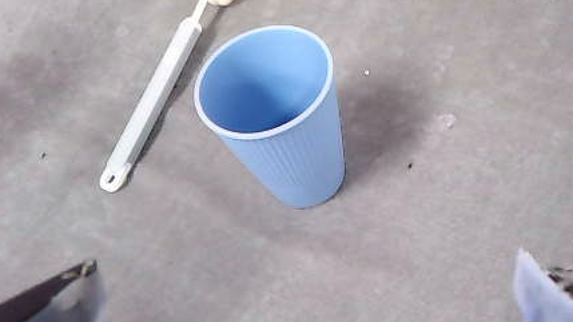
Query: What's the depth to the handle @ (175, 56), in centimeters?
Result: Its depth is about 50.7 cm.
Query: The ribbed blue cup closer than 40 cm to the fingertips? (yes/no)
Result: yes
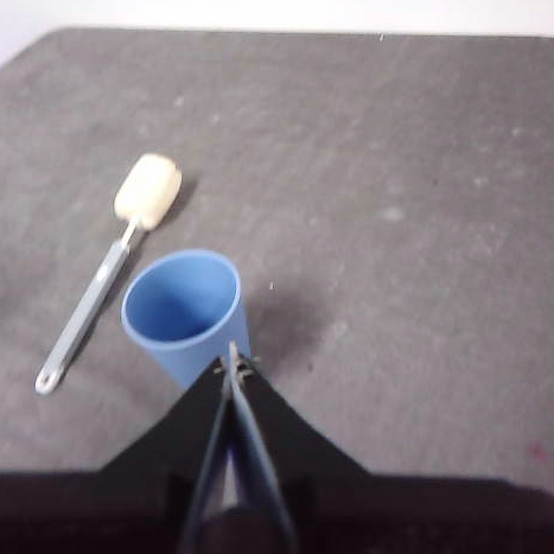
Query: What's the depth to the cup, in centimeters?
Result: Its depth is about 41.1 cm.
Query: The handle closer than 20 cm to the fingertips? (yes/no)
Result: no
